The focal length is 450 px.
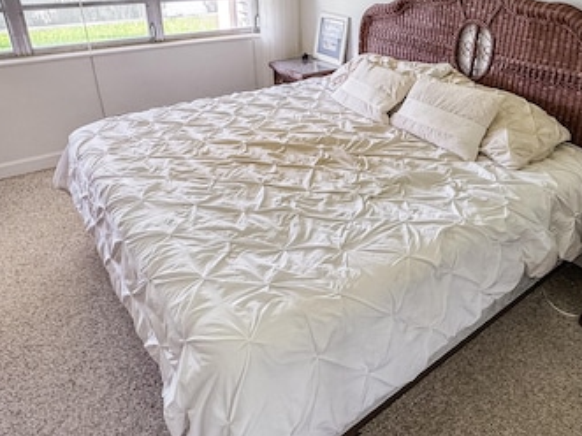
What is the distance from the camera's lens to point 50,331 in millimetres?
2096

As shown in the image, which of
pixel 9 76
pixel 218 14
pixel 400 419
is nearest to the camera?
pixel 400 419

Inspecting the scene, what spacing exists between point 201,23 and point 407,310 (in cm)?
321

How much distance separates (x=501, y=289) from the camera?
5.29 feet

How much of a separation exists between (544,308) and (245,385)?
5.17ft

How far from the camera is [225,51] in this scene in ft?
12.3

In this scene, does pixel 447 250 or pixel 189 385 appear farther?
pixel 447 250

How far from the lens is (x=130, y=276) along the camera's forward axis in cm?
154

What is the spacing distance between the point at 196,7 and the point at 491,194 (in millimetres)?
2977

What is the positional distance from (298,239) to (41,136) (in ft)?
8.86

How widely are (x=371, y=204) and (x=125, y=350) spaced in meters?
1.17

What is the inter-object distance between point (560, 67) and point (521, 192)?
31.6 inches

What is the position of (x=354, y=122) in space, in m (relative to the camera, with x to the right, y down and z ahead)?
(0.36, -0.54, 2.40)

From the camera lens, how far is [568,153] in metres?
1.99

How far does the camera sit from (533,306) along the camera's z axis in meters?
2.08

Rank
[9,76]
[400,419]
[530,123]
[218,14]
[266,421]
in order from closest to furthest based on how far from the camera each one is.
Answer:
1. [266,421]
2. [400,419]
3. [530,123]
4. [9,76]
5. [218,14]

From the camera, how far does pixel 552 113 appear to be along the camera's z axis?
2.11 metres

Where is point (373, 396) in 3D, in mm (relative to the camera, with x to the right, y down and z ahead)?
(244, 493, 1365)

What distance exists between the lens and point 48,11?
122 inches

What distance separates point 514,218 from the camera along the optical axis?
5.27 feet

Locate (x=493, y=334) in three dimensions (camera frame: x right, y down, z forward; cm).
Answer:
(87, 48, 195)

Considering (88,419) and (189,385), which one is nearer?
(189,385)
